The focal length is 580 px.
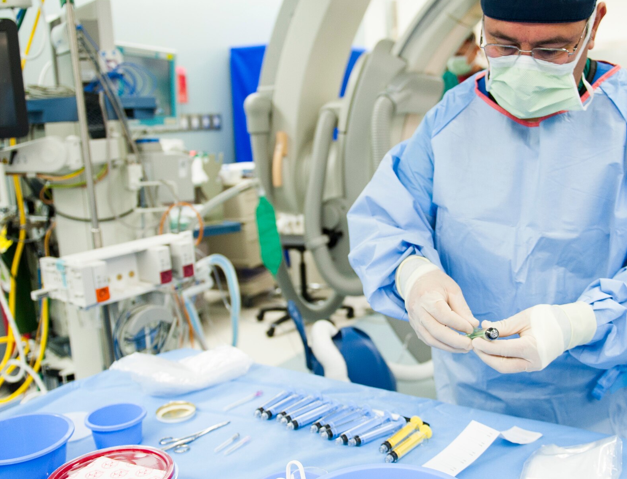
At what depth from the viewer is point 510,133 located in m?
1.18

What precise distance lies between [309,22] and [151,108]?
0.83m

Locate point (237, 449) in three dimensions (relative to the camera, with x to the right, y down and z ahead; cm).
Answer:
(-13, 37, 103)

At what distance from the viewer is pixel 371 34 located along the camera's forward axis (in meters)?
7.42

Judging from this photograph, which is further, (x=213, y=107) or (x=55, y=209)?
(x=213, y=107)

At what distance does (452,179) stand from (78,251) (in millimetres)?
1862

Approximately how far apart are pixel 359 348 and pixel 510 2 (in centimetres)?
104

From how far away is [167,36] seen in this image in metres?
5.06

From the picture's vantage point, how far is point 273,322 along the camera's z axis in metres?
3.91

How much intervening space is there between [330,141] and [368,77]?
0.32 meters

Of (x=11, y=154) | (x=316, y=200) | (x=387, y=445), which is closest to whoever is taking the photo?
(x=387, y=445)

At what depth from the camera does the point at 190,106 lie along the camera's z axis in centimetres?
534

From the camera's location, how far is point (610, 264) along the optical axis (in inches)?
43.5

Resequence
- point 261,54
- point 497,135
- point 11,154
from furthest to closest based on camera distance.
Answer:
point 261,54 > point 11,154 > point 497,135

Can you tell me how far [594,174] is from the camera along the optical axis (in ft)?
3.61

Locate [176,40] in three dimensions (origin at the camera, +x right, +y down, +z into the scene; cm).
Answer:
(-122, -177, 516)

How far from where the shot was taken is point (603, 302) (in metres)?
0.99

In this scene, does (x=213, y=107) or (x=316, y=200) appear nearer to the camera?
(x=316, y=200)

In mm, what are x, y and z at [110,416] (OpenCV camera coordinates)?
(-365, 318, 1057)

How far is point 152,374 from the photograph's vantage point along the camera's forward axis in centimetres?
126

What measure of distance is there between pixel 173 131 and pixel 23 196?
2329 mm

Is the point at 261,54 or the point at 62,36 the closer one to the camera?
the point at 62,36

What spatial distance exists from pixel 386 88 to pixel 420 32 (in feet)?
0.94
